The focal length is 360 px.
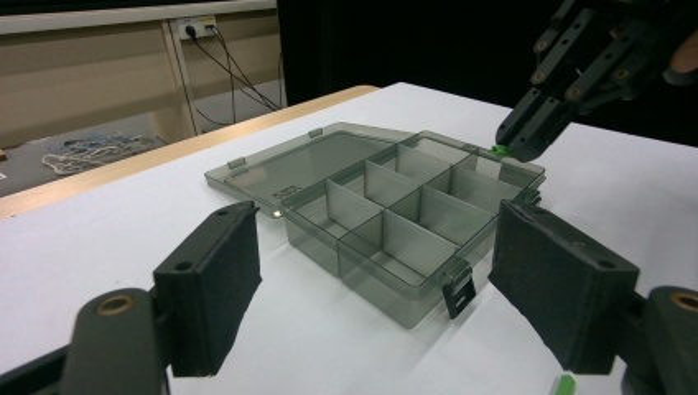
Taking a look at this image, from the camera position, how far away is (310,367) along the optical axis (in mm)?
203

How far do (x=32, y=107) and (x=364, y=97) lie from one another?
4.040ft

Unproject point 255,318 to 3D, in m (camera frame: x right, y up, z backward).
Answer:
(-0.061, -0.079, -0.232)

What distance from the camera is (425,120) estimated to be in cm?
52.5

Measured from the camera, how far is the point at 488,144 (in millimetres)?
457

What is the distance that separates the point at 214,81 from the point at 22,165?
1011mm

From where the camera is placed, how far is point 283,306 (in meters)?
0.240

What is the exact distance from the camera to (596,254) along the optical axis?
0.234 ft

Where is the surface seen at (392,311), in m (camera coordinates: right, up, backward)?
(0.028, -0.073, -0.228)

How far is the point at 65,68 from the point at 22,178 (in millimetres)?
706

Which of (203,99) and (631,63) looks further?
(203,99)

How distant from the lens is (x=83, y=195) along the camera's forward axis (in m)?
0.357

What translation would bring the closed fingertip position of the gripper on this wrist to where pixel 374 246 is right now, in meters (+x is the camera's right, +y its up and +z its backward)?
(0.010, -0.030, -0.159)

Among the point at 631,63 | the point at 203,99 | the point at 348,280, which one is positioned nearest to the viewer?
the point at 631,63

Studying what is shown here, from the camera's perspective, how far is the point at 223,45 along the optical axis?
5.016ft

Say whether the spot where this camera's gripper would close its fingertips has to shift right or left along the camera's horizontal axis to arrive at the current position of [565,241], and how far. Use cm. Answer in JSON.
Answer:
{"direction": "right", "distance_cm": 3.7}

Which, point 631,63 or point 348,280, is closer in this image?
point 631,63

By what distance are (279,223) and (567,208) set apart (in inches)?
10.64

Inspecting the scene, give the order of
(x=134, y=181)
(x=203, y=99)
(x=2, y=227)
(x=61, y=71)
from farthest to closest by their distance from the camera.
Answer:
1. (x=203, y=99)
2. (x=61, y=71)
3. (x=134, y=181)
4. (x=2, y=227)

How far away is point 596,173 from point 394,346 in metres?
0.327

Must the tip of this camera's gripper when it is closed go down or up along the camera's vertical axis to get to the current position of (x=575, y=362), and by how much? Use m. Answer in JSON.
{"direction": "down", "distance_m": 0.027}

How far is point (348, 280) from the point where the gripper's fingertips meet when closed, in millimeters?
147

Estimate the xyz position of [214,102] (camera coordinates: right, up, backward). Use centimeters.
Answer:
(-77.9, 55.1, -207.0)

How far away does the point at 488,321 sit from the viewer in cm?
22.9

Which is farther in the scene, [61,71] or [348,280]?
[61,71]

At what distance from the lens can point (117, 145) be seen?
5.931 feet

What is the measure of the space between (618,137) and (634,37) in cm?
36.3
